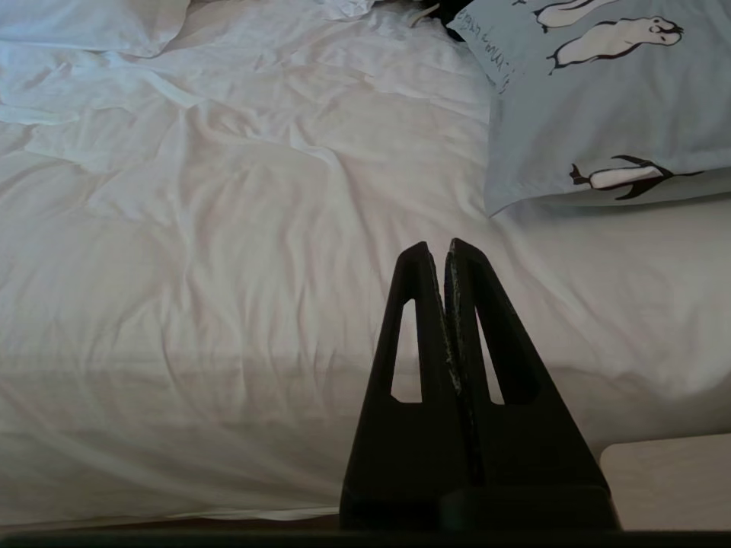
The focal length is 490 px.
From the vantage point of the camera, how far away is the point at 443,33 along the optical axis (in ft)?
2.944

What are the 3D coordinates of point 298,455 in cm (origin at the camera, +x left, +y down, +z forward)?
(6.0, 16.4, 45.0)

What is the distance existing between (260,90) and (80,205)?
1.047 ft

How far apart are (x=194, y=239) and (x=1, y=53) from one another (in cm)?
75.1

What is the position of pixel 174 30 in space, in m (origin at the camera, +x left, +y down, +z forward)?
(0.359, -0.462, 0.960)

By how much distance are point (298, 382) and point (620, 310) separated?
0.893 feet

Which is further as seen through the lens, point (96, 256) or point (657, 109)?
point (96, 256)

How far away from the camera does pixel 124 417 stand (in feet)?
1.413

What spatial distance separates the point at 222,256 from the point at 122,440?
181mm

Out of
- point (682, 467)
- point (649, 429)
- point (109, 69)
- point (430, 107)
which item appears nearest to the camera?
point (682, 467)

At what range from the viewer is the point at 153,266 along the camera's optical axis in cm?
46.2

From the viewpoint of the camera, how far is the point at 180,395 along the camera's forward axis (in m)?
0.418

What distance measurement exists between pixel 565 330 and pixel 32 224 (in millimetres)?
525

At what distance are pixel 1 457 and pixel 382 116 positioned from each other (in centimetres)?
54.0

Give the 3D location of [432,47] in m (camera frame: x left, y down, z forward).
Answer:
(-0.117, -0.392, 0.845)

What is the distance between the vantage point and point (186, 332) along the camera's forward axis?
41.8cm

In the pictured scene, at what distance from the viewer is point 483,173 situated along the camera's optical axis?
0.518m

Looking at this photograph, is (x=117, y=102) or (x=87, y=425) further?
(x=117, y=102)

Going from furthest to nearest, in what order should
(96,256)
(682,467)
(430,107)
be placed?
(430,107)
(96,256)
(682,467)

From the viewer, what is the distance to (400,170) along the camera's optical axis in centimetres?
54.0

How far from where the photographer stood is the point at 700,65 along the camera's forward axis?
38.5 centimetres

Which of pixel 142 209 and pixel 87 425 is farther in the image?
pixel 142 209

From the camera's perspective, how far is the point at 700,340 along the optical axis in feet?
1.241
